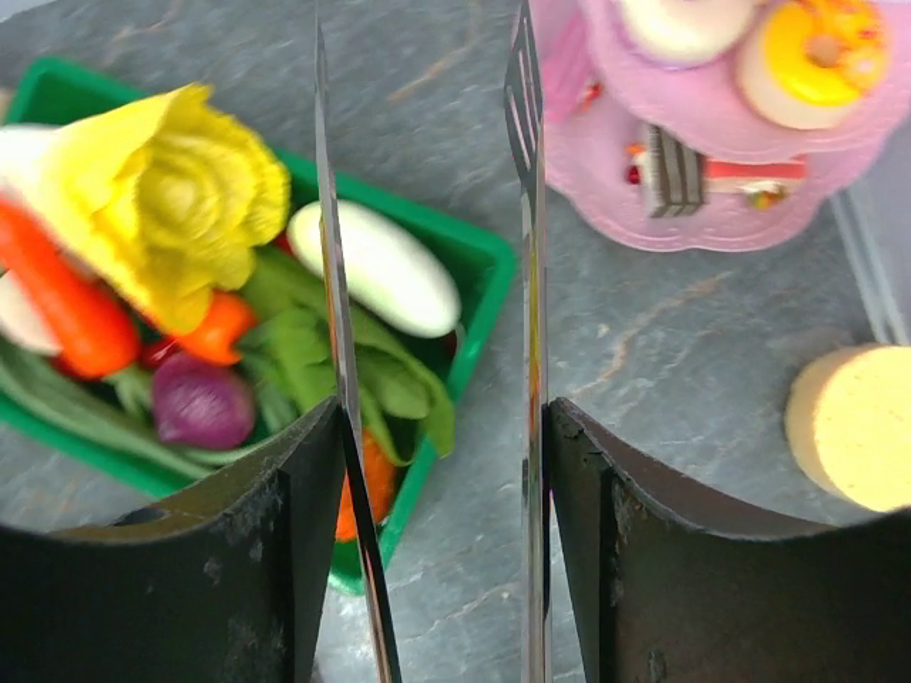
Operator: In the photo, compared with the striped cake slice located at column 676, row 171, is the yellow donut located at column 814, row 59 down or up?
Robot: up
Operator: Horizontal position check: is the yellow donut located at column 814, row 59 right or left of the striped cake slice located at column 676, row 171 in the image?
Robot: right
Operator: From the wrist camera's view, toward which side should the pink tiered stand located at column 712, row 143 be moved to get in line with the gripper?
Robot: left
